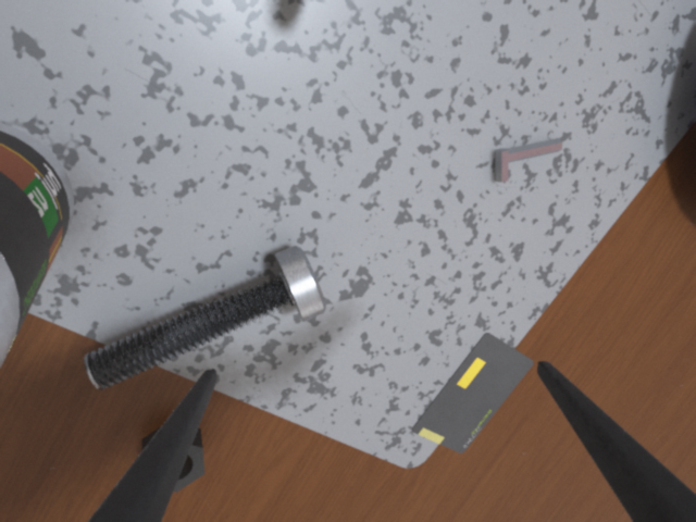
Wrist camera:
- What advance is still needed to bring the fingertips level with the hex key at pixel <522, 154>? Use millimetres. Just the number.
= 150
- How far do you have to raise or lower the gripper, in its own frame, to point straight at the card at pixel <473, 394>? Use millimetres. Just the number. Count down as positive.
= +113
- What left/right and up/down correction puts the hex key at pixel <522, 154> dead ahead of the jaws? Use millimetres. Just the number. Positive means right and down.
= +92, -53
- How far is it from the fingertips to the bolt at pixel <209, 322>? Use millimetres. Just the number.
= 115
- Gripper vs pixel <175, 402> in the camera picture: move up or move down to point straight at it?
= down
